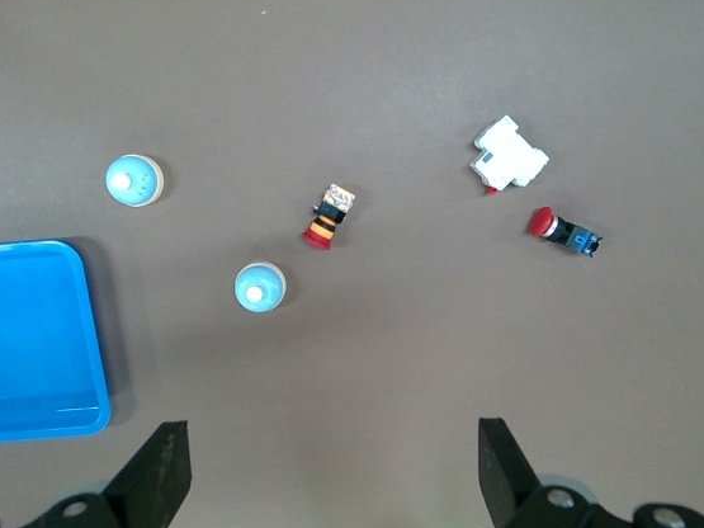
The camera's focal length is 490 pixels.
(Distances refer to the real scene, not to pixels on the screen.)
point-to-point distance point [355, 276]–point [100, 255]	33.2 cm
point [128, 279] ↔ point [671, 204] distance	70.0 cm
measured depth of point [671, 204]	59.6 cm
camera range to point [128, 279]	64.8 cm
far object point [100, 255] vs point [174, 491]	Point [100, 255]
range to point [355, 402]	67.0 cm
point [195, 481] camera distance	70.5 cm
camera range to point [355, 276]	63.4 cm
